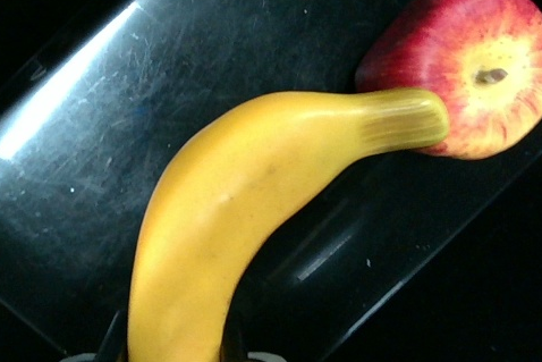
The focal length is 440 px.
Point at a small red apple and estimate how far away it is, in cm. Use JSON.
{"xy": [473, 42], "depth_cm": 16.3}
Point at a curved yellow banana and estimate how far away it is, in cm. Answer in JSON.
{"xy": [244, 175], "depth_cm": 12.7}
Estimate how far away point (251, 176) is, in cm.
12.7
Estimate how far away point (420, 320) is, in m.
0.221
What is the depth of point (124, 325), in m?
0.147
